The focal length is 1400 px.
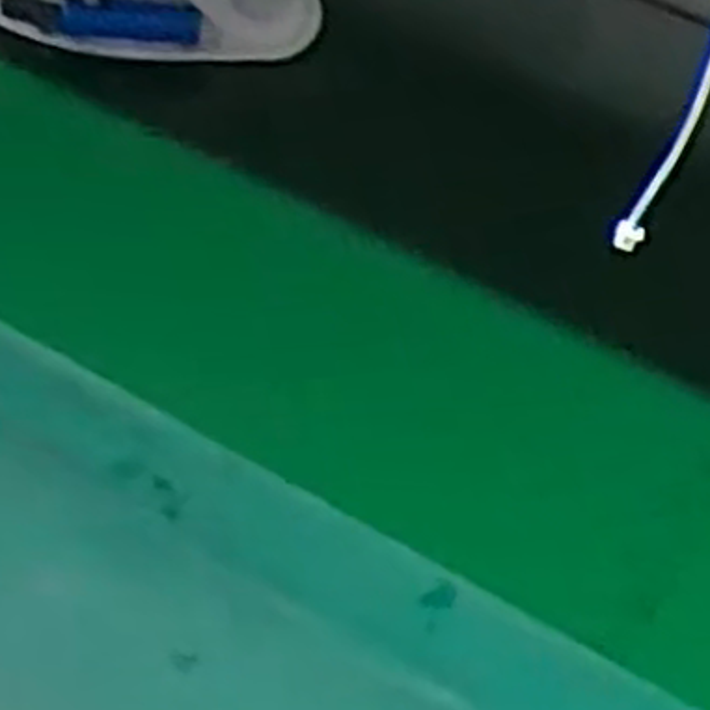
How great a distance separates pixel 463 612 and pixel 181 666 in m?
0.091

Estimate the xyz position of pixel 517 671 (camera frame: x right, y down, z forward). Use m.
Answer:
(0.051, 0.100, 0.445)

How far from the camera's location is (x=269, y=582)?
18.45 inches

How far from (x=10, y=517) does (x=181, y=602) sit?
0.226 feet

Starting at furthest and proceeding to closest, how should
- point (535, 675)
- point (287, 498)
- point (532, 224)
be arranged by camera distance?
point (532, 224)
point (287, 498)
point (535, 675)

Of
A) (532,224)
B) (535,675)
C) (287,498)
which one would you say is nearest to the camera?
(535,675)

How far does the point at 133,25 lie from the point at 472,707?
0.403m

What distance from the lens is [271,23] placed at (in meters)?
0.698

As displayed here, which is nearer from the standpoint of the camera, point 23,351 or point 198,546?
point 198,546

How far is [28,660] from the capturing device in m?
0.450

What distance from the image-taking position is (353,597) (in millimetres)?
463

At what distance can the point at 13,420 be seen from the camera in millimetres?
517

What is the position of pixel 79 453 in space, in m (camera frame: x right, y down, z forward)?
(-0.098, 0.035, 0.511)

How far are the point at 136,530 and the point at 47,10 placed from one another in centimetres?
32.6

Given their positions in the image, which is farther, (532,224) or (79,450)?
(532,224)

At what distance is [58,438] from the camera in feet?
1.687

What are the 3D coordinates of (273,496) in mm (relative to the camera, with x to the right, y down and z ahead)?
(-28, 49, 491)

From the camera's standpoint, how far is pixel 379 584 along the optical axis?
1.528 ft

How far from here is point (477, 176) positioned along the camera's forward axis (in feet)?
3.723

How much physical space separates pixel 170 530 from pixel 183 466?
0.028 m

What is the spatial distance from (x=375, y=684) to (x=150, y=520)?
0.099 metres

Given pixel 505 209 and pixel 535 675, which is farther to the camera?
pixel 505 209

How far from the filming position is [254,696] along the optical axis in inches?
17.37
